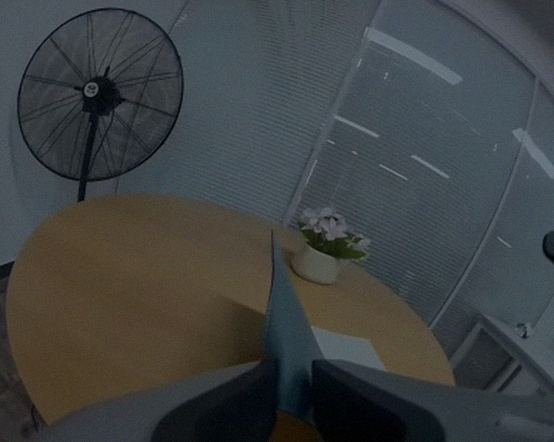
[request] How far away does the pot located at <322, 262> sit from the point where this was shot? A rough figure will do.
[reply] ~0.51 meters
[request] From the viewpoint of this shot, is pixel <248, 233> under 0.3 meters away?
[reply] no
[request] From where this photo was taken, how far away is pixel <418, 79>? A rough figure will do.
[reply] ~0.92 meters
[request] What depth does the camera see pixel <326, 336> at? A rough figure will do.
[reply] ~0.30 meters
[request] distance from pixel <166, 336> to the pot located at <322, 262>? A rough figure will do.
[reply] ~0.39 meters
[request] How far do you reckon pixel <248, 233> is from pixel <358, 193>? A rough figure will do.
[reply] ~0.64 meters
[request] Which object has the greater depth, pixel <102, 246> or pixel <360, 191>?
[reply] pixel <360, 191>
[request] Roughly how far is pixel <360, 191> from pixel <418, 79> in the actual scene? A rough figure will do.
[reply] ~0.70 meters
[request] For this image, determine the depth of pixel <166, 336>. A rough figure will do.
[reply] ~0.20 meters
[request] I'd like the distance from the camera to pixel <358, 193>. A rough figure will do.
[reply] ~1.05 meters
